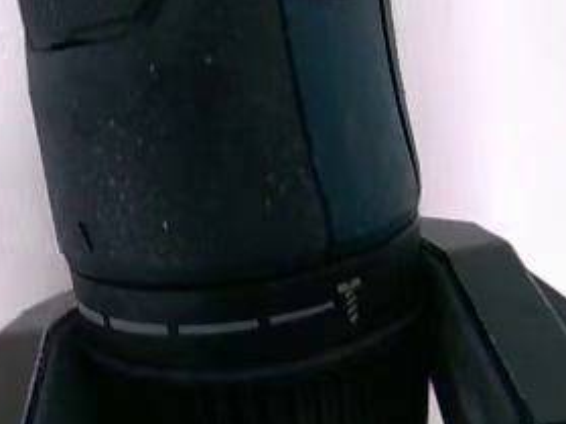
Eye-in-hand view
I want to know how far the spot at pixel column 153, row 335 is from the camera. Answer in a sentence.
The camera is 7.3 cm from the spot at pixel column 153, row 335.

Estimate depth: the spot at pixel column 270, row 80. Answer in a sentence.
The spot at pixel column 270, row 80 sits about 6.9 cm away.

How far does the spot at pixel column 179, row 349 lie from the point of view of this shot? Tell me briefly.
7.3 cm, roughly.

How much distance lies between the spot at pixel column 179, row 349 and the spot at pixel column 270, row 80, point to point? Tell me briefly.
Just about 2.6 cm.

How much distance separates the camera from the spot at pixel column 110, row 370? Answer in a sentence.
I'd estimate 7.7 cm.

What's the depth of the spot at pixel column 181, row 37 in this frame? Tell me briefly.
Depth: 6.7 cm.

